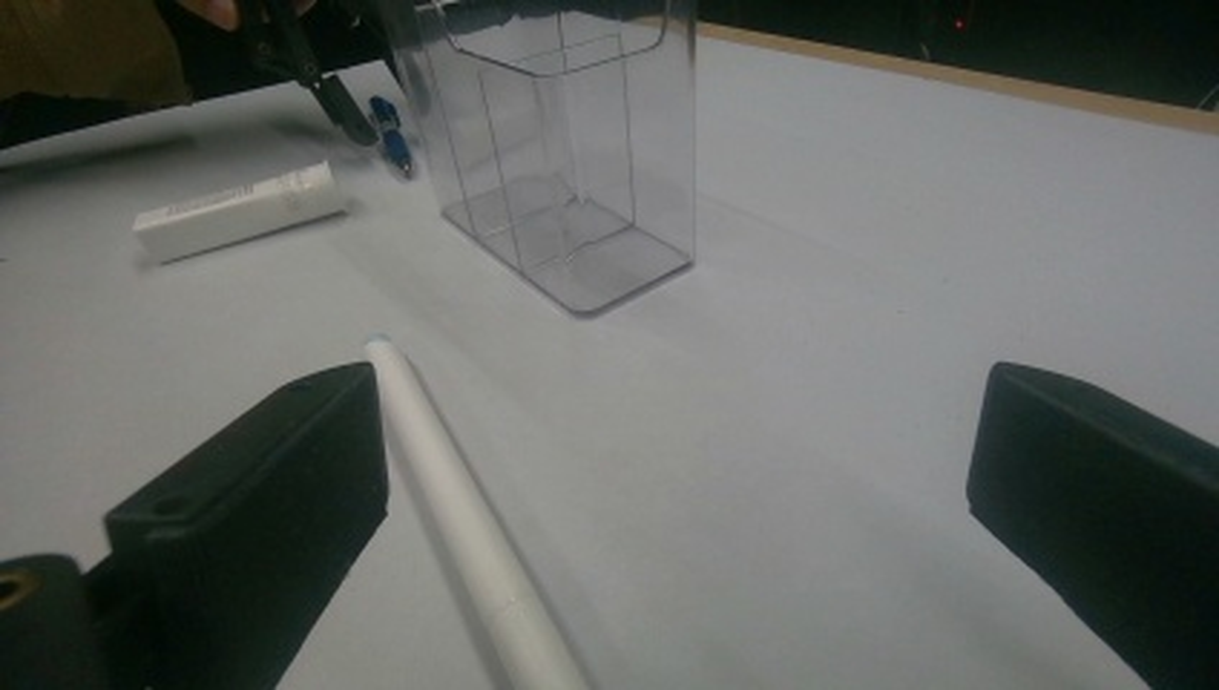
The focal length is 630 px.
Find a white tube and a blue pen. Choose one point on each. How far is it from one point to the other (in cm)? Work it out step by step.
White tube: pixel (530, 648), depth ≈ 12.8 cm
Blue pen: pixel (386, 125), depth ≈ 39.0 cm
Offset across the image ≈ 23.5 cm
Depth offset = 39.0 - 12.8 = 26.2 cm
Straight-line distance = √(offset across the image² + depth offset²) = √(23.5² + 26.2²) = 35.2 cm
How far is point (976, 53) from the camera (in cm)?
178.7
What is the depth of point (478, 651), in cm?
13.8
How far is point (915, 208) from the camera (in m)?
0.28
